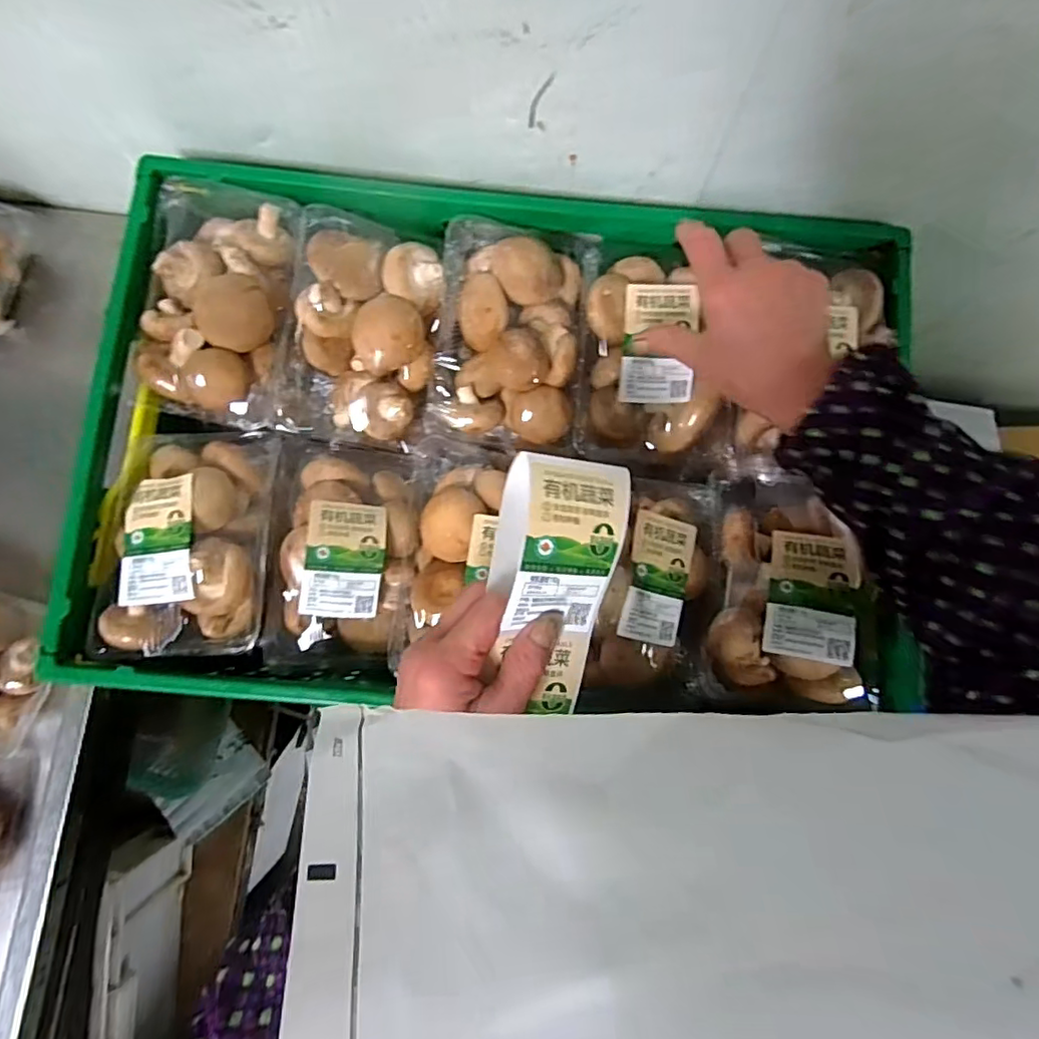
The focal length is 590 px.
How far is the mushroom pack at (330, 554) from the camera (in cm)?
45.4
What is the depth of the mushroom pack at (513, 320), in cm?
47.4
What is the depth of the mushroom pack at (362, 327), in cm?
46.3
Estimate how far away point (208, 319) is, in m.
0.435
